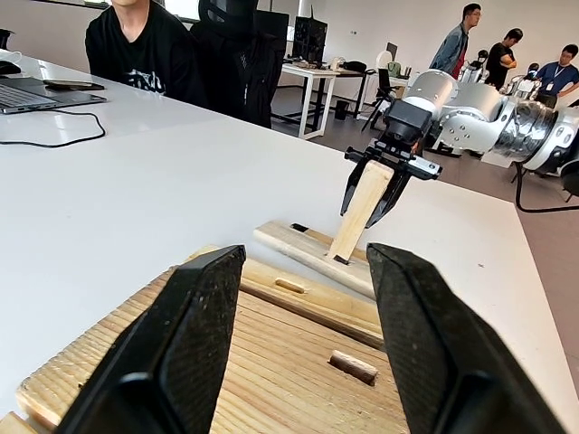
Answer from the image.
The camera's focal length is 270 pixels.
1. How far from the camera would you say the spot at (x=390, y=407) is (meters)? Tell me briefly.
The spot at (x=390, y=407) sits 0.184 metres from the camera.
2. From where the camera sits, does the spot at (x=42, y=144) lie nearer than the spot at (x=99, y=288)? Yes or no?
no
3. I'd like the distance from the camera to the spot at (x=564, y=137). (Unit: meters) Tell me briefly.
The scene depth at the spot at (x=564, y=137) is 0.278 metres.
4. From this vantage point, how far off is the spot at (x=323, y=354) (meters)? Answer in a sentence.
The distance between the camera and the spot at (x=323, y=354) comes out to 0.208 metres.
5. please estimate depth for the spot at (x=74, y=362)
(Unit: meters) Answer in a sentence.
As far as I can tell, the spot at (x=74, y=362) is 0.172 metres from the camera.
